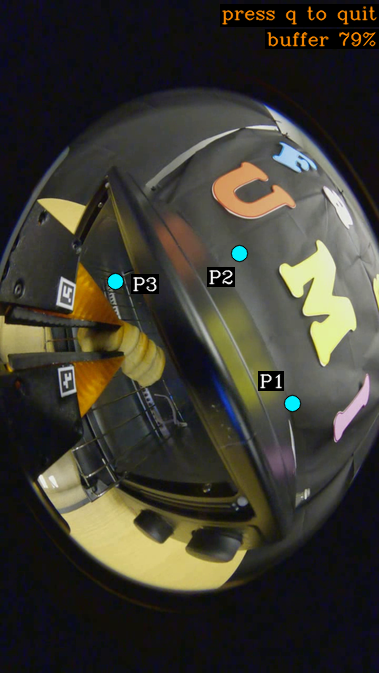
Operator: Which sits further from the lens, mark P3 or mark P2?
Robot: mark P2
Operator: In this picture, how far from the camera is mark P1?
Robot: approximately 365 mm
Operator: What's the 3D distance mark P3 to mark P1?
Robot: approximately 554 mm
